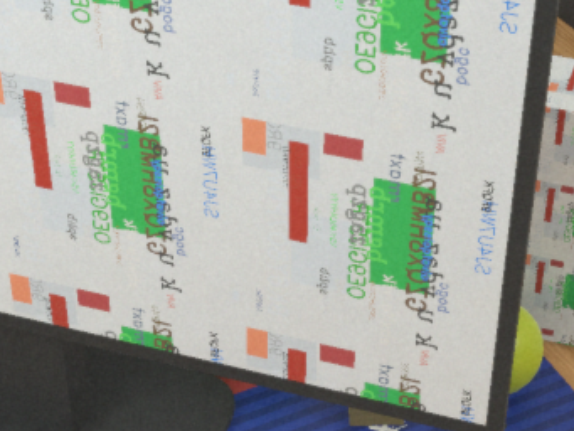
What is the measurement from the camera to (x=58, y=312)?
0.889 meters

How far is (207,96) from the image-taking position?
0.760m

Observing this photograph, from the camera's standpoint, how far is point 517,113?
28.02 inches

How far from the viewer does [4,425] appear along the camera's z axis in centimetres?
98.2

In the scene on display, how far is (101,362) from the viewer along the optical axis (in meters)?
1.023

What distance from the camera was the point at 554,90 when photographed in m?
0.953

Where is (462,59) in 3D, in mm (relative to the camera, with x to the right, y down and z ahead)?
(76, -67, 703)

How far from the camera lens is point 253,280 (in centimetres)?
82.6

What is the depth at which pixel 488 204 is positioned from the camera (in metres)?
0.748

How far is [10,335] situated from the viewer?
0.930 meters
